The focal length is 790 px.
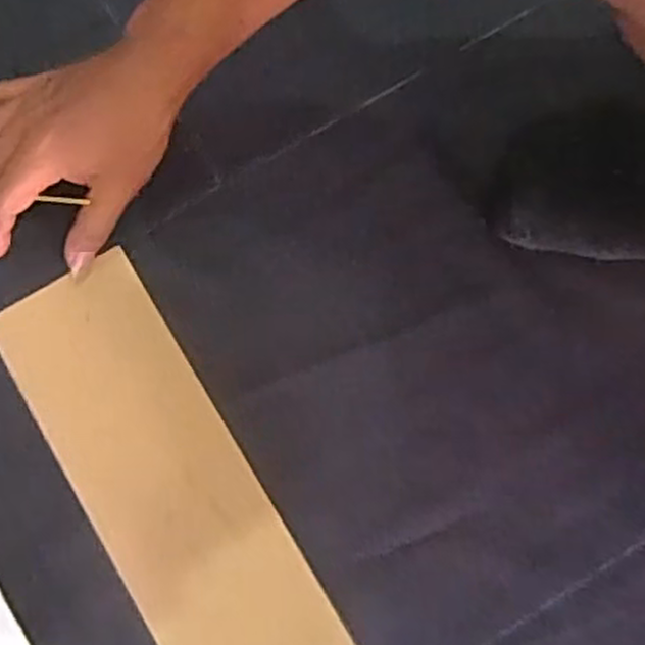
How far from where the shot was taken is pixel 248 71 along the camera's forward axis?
0.52 m

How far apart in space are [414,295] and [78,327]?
0.21 meters

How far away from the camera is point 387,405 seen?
504 mm

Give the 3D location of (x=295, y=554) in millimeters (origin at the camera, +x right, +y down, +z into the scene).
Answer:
(-17, 137, 471)

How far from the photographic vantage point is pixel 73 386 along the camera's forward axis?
462 mm

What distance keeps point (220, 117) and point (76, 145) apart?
113 millimetres

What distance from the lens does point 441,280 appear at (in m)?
0.52

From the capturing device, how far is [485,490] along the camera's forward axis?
505 millimetres

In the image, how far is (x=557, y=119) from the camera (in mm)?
528

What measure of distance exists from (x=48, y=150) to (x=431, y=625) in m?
0.35

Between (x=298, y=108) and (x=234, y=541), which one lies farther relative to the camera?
(x=298, y=108)

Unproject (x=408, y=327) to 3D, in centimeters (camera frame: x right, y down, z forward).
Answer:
(5.3, 0.2, 51.2)

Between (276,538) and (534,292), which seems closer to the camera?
(276,538)

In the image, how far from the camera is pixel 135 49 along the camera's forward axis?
16.23 inches

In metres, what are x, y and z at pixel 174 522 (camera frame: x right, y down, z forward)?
(-0.088, 0.117, 0.457)

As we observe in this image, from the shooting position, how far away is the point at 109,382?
0.47 meters

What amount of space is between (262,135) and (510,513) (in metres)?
0.28

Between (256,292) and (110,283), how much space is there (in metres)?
0.09

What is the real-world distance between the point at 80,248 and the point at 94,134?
0.07 metres

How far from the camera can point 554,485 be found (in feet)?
1.67

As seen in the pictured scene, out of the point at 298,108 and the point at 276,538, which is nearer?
the point at 276,538
